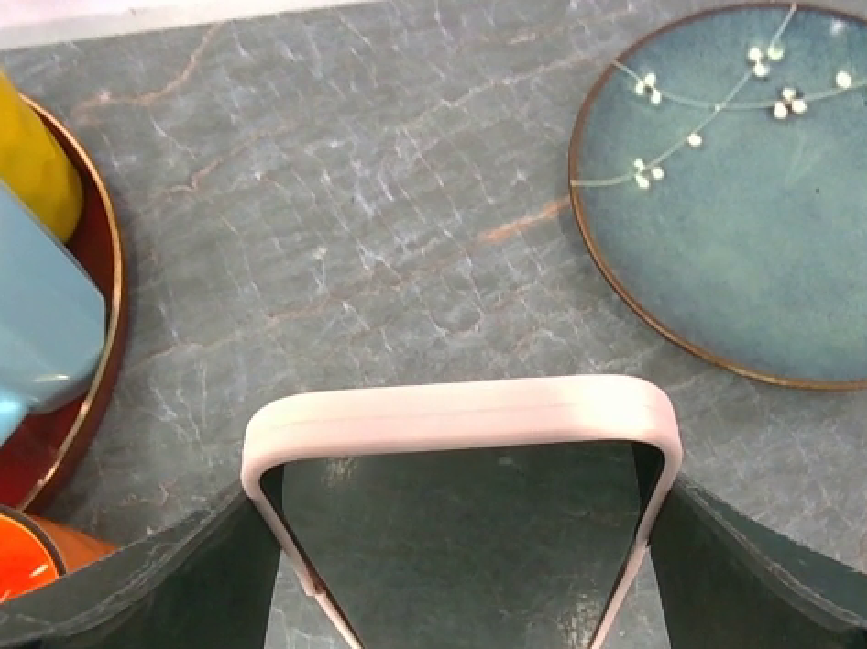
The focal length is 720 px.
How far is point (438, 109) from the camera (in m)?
0.384
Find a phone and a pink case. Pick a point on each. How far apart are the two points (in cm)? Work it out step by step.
Phone: pixel (466, 521), depth ≈ 13.2 cm
Pink case: pixel (556, 407), depth ≈ 10.7 cm
Difference across the image ≈ 2.6 cm
Depth difference = 13.2 - 10.7 = 2.5 cm
Total distance = sqrt(difference across the image^2 + depth difference^2) = sqrt(2.6^2 + 2.5^2) = 3.6 cm
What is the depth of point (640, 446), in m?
0.109
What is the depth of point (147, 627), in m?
0.085
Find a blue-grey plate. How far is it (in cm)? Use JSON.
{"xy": [800, 197], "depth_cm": 35.1}
